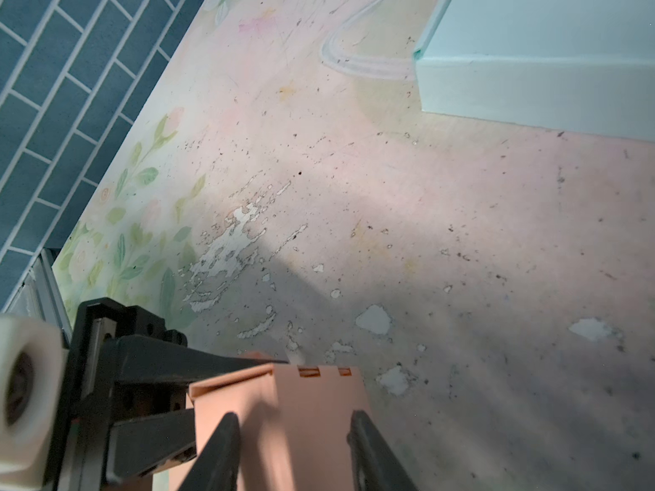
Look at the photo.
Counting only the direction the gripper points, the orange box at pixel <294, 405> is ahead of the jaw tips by 0.6 cm.
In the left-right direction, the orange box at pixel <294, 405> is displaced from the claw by 0.2 cm right.
